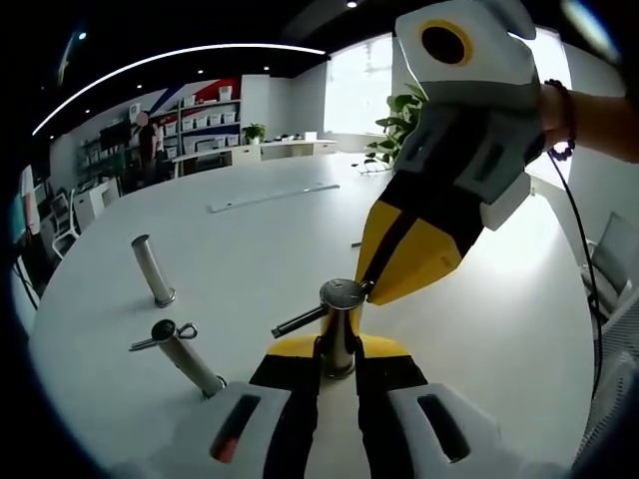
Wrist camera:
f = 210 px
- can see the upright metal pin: Yes
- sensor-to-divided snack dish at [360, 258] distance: Not in this picture
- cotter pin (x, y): [298, 321]
